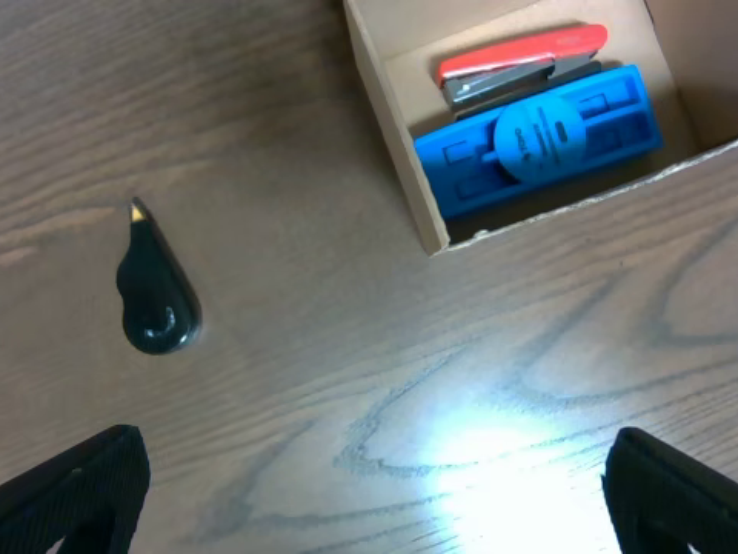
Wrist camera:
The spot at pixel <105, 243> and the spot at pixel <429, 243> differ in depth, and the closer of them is the spot at pixel <429, 243>.
